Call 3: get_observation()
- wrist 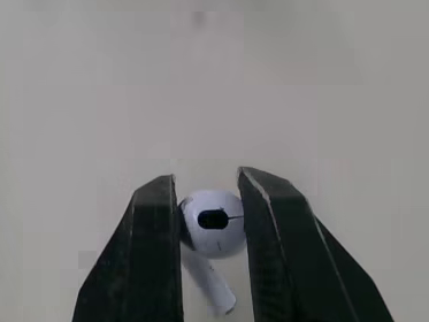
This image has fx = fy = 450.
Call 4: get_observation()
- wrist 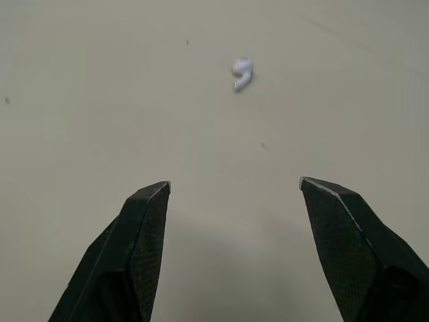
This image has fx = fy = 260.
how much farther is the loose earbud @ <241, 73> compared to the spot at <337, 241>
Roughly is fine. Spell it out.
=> Six inches.
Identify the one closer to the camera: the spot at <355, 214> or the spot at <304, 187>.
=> The spot at <355, 214>.
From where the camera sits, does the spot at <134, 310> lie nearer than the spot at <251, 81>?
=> Yes.
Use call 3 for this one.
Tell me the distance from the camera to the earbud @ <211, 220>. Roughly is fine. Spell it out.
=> Four inches.
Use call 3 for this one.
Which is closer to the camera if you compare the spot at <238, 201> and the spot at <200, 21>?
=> The spot at <238, 201>.
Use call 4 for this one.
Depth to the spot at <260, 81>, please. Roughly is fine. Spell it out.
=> Nine inches.
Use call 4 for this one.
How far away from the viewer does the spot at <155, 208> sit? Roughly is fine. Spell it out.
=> Three inches.
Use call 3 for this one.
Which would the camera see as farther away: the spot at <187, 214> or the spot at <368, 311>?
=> The spot at <187, 214>.
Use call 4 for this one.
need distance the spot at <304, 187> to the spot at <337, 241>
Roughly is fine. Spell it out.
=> One inch.
